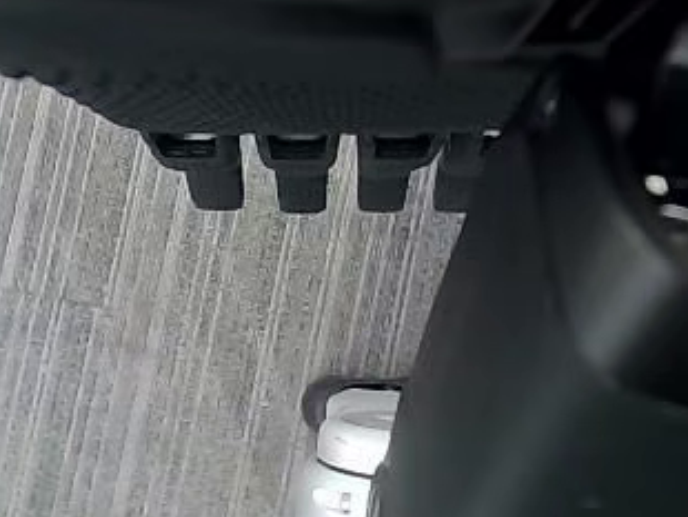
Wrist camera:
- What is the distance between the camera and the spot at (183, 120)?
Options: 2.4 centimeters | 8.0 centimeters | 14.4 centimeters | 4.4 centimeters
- 8.0 centimeters
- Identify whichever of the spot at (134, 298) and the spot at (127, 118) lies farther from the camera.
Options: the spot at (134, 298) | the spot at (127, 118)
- the spot at (134, 298)
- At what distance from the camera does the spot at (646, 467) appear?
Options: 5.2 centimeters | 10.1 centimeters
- 5.2 centimeters
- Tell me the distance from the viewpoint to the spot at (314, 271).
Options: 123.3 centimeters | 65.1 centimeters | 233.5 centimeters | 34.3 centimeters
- 65.1 centimeters
